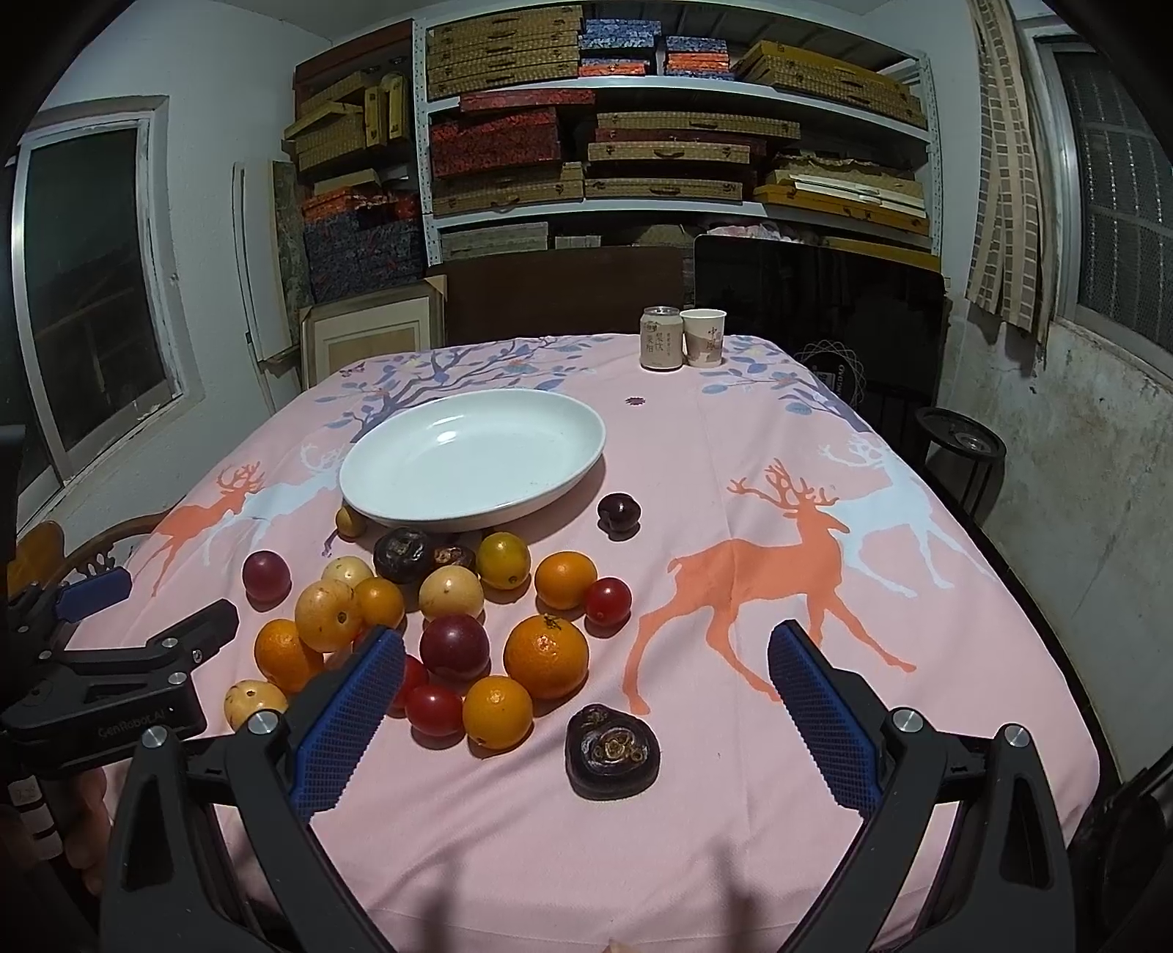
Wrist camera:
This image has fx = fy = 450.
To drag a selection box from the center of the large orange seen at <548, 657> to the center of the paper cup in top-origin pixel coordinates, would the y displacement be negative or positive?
Negative
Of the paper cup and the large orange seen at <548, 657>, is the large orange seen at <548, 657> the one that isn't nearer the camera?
No
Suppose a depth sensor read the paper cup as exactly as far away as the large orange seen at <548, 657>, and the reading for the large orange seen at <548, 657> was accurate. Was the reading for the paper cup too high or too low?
Too low
